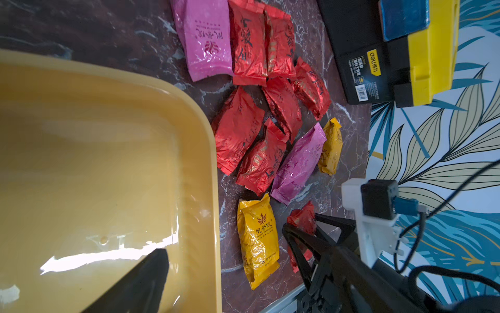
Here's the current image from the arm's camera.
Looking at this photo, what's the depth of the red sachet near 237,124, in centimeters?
Roughly 21.6 centimeters.
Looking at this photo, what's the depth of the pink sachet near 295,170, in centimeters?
Roughly 28.8 centimeters.
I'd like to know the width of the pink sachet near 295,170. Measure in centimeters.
Roughly 5.1 centimeters.
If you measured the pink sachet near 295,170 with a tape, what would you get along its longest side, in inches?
Roughly 5.5 inches.
